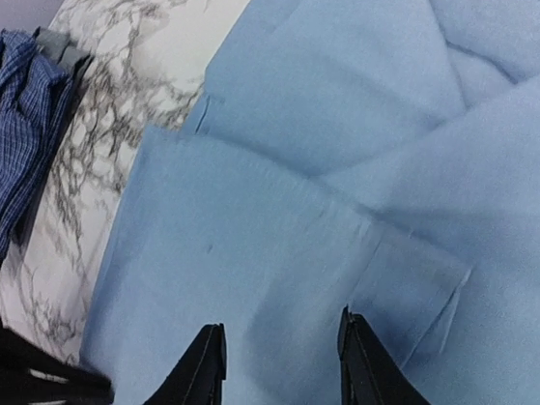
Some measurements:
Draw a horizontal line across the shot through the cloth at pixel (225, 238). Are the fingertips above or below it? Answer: below
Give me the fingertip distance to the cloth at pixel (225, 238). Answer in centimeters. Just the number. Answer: 6.2
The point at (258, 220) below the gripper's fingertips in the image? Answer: no
